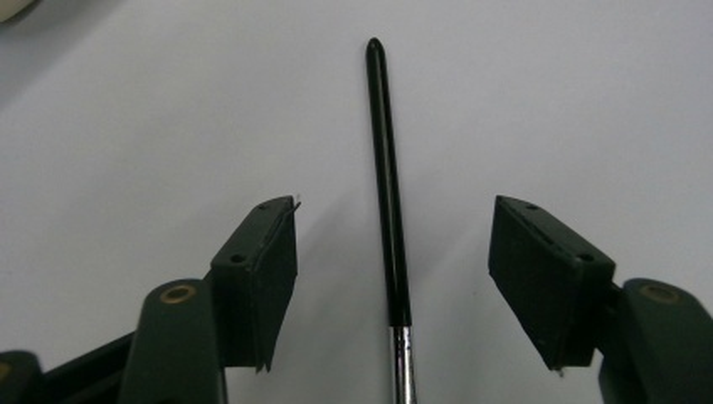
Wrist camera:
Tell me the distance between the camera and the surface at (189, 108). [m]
0.135
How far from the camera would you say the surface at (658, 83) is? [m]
0.136
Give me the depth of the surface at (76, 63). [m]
0.139
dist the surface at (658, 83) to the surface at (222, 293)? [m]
0.166
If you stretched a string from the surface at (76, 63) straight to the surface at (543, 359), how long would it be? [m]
0.182
